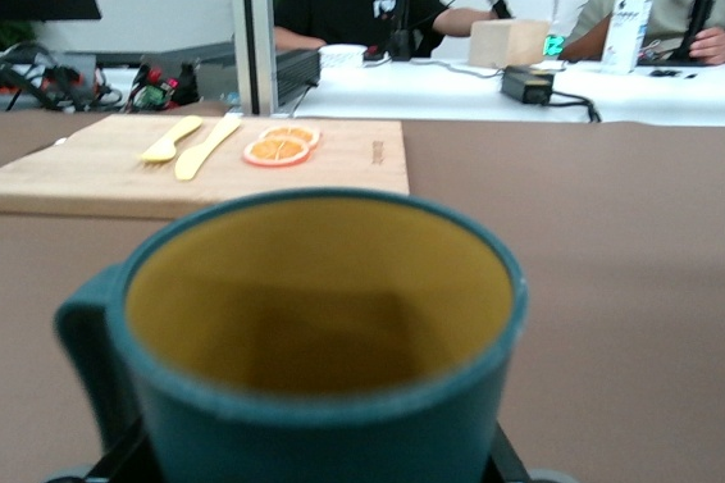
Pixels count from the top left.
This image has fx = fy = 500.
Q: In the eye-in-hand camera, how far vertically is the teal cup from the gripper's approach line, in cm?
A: In the wrist camera image, the vertical offset of the teal cup from the gripper's pointing line is 3.5 centimeters up.
